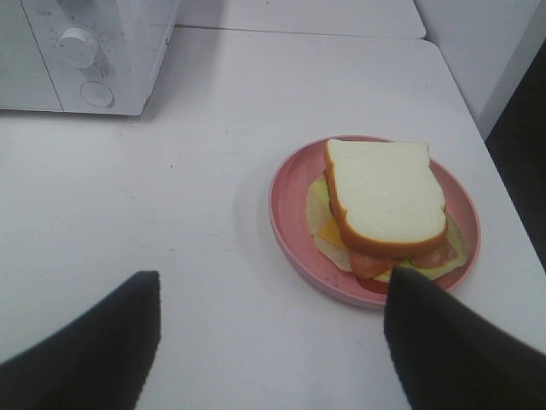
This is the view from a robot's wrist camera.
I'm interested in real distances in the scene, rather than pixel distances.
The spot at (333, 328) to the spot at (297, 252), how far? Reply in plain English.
Somewhere around 0.076 metres.
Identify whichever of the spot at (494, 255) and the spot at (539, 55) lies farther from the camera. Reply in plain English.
Farther: the spot at (539, 55)
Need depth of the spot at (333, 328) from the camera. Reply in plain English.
The depth is 0.374 metres.
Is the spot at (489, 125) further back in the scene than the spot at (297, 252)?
yes
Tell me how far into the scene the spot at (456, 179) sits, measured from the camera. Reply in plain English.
Close to 0.455 metres.
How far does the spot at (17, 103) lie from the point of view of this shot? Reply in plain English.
0.503 metres.
